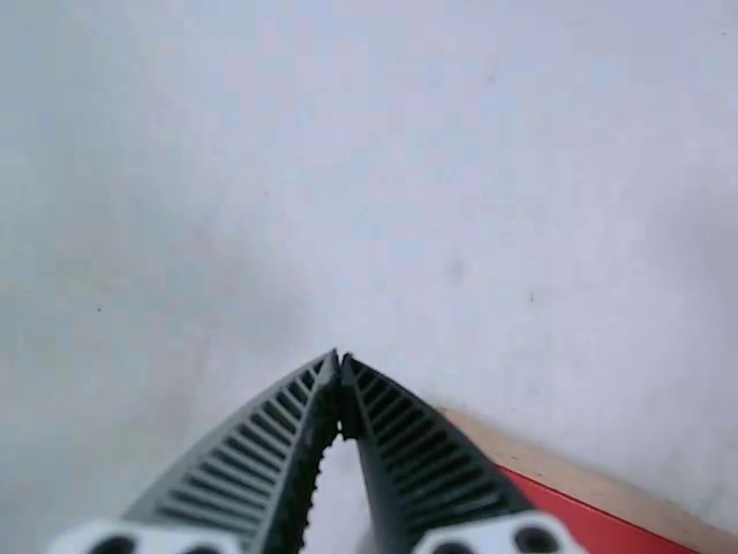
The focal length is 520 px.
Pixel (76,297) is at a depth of 164 millimeters.
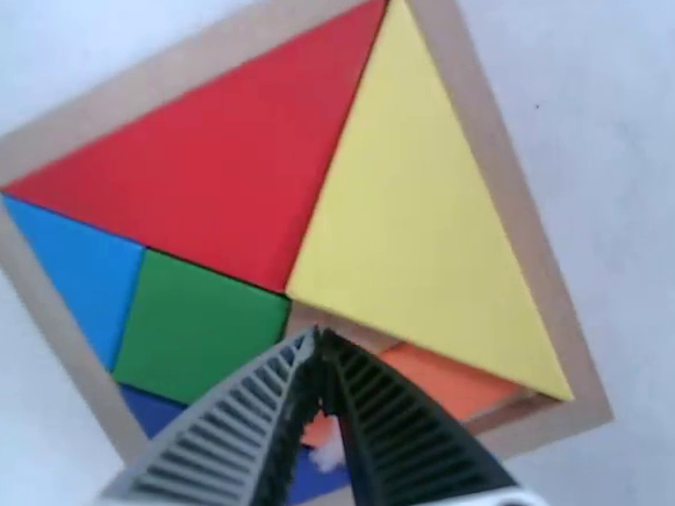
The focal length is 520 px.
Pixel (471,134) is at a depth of 119 millimeters.
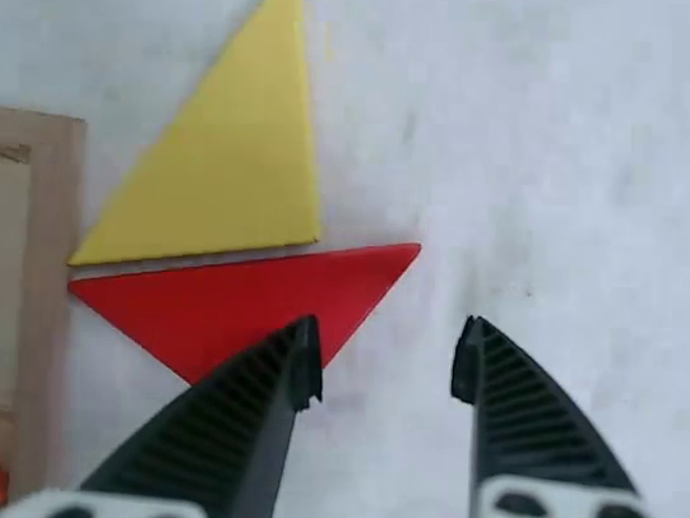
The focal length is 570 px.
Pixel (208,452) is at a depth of 86 millimeters.
